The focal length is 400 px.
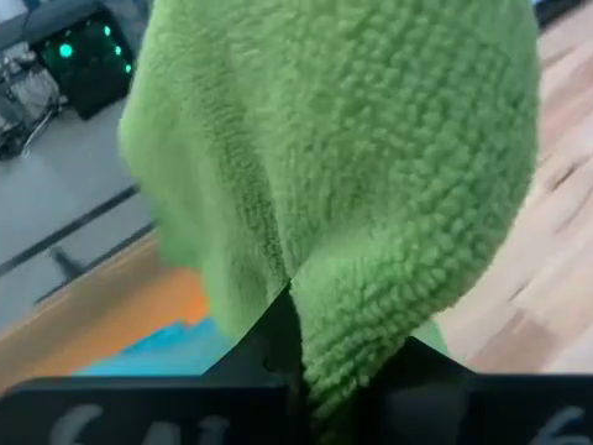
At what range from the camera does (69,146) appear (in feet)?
7.236

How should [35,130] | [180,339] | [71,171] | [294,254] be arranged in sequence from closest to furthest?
[294,254], [180,339], [71,171], [35,130]

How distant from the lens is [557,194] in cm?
30.8

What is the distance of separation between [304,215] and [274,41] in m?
0.029

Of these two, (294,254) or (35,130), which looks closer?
(294,254)

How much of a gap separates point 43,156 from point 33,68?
0.595 metres

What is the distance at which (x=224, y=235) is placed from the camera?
0.105m

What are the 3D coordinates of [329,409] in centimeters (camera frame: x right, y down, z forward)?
(0.5, 3.0, 6.4)

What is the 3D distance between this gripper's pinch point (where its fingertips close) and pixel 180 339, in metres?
0.201

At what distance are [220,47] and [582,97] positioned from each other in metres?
0.410

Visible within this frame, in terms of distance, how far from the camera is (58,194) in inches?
75.72

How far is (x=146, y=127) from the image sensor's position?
0.098 metres

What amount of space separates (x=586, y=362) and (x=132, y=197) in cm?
180.4

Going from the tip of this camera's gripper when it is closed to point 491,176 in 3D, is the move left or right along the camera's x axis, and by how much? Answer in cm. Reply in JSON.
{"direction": "right", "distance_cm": 2.4}

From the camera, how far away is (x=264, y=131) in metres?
0.071

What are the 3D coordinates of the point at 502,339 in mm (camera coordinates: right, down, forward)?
(124, 71, 247)

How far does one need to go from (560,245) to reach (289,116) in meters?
0.282

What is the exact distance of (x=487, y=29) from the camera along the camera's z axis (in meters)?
0.054

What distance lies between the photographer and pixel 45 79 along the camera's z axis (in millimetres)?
2389

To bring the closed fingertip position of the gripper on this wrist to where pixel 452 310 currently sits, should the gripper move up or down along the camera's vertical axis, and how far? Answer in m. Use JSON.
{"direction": "down", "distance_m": 0.037}

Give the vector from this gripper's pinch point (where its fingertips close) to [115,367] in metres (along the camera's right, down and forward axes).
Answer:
(-0.122, 0.075, 0.143)

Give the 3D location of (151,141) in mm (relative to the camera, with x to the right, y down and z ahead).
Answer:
(-37, -21, 100)

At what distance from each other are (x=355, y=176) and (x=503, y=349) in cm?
22.9

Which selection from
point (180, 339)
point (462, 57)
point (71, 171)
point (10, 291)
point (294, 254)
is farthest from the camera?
point (71, 171)

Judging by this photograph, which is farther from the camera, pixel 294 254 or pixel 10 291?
pixel 10 291

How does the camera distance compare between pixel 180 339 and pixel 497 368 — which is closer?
pixel 497 368

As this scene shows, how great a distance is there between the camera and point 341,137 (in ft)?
0.203
